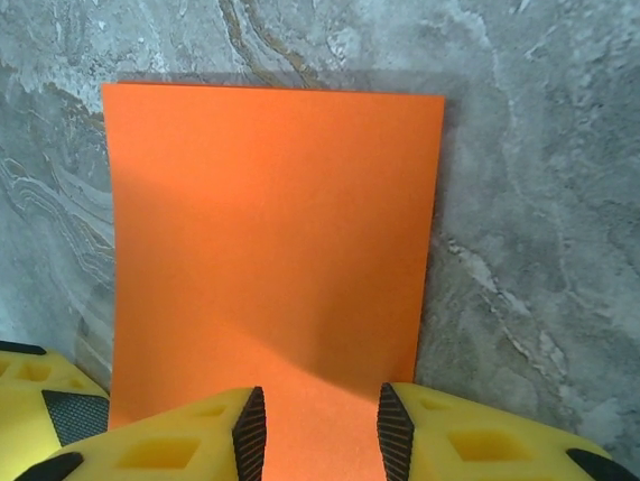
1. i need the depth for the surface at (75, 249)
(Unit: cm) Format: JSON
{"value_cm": 15.3}
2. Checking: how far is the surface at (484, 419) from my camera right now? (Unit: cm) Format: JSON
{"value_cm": 7.2}
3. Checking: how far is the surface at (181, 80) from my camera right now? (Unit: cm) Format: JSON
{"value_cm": 10.8}
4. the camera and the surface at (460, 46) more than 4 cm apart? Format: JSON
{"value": true}
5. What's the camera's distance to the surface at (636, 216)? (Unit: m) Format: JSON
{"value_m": 0.064}
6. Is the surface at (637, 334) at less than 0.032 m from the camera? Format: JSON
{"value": false}
